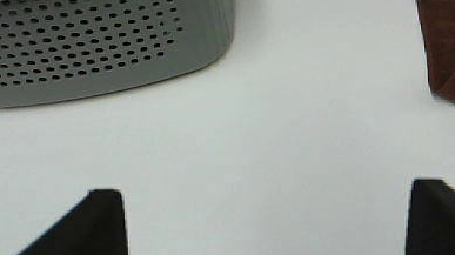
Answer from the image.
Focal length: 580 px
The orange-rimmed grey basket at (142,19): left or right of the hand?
Easy: left.
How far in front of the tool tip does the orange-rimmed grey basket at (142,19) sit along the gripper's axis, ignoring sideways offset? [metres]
Estimated 0.309m.
